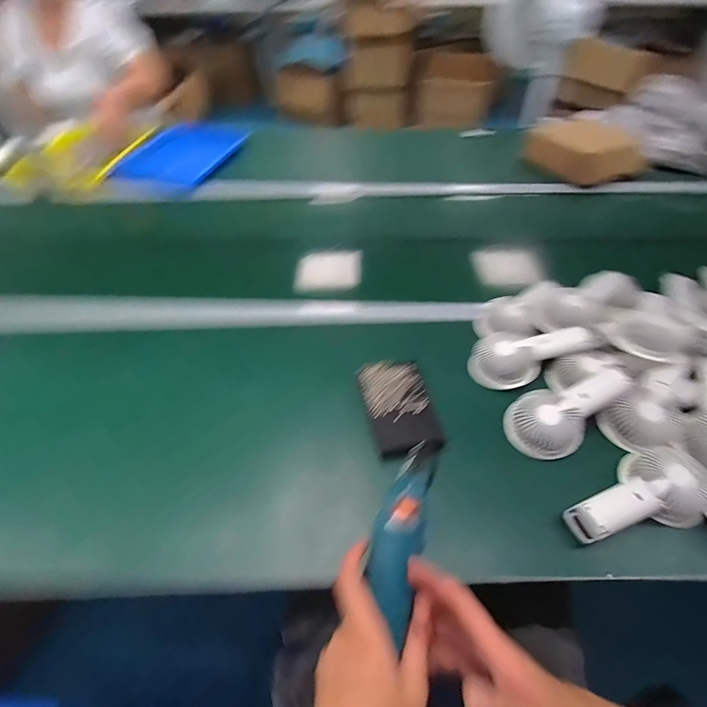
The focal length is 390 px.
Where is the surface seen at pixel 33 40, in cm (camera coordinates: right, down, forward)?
(-105.1, -102.8, 127.1)

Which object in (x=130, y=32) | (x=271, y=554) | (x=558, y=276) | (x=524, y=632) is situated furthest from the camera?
(x=558, y=276)

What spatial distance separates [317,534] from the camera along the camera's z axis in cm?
67.2

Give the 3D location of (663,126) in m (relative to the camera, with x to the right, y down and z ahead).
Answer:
(0.952, -0.695, 1.188)

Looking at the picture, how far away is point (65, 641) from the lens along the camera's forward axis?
74.9 cm

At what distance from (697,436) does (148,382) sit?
2.658 feet

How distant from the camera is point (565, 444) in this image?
489 mm

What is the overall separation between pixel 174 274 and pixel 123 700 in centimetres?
91.2

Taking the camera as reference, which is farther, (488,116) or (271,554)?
(488,116)

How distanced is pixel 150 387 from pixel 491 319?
0.598m

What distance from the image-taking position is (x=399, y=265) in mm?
1590

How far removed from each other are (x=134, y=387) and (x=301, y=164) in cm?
142.1

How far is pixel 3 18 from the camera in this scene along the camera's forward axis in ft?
4.026

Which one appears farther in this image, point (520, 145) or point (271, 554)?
point (520, 145)

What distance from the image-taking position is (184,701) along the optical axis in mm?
826

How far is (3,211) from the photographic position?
0.874m

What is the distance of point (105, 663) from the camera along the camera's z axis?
2.545 feet

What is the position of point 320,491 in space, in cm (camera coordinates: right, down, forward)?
(-5.8, 24.5, 68.7)

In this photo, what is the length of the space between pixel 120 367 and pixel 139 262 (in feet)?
1.388

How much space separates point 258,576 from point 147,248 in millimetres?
805

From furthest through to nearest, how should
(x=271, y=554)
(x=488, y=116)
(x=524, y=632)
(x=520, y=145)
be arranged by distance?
(x=488, y=116), (x=520, y=145), (x=271, y=554), (x=524, y=632)

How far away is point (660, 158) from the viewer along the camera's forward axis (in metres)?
1.297

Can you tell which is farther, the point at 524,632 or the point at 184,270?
the point at 184,270
